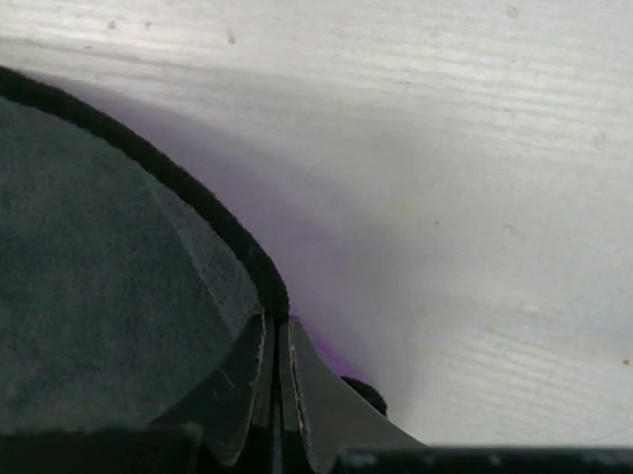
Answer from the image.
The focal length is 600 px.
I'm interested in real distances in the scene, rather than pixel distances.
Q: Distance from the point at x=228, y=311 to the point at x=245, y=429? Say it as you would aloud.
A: six inches
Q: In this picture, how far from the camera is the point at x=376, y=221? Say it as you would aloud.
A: eight inches
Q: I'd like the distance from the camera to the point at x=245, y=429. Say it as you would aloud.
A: three inches
